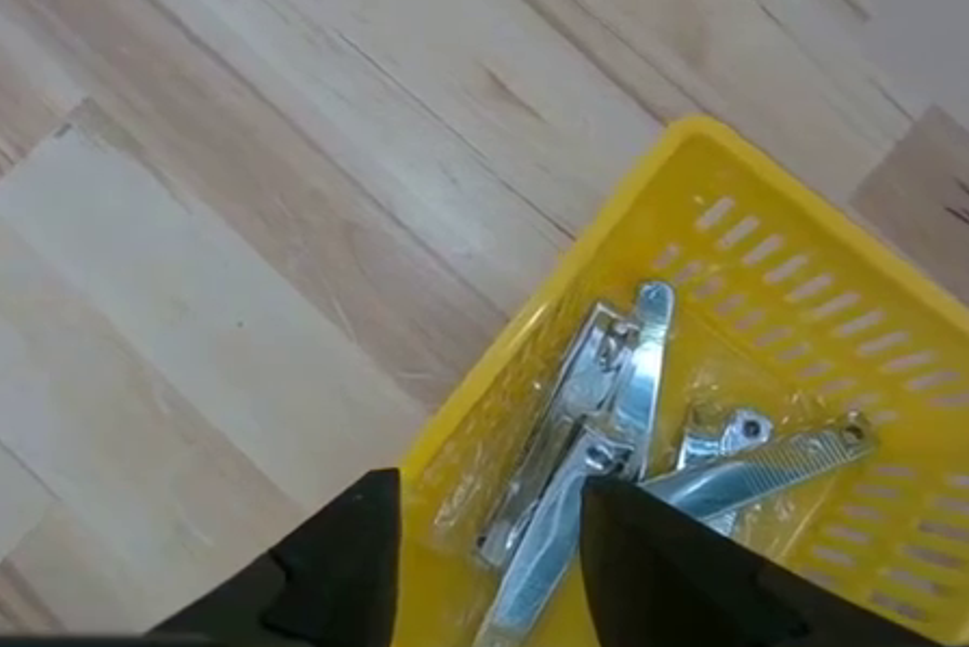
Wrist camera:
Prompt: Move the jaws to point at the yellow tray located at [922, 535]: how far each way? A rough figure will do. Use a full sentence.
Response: To aim the arm at the yellow tray, jog it 107 mm right and 38 mm down.

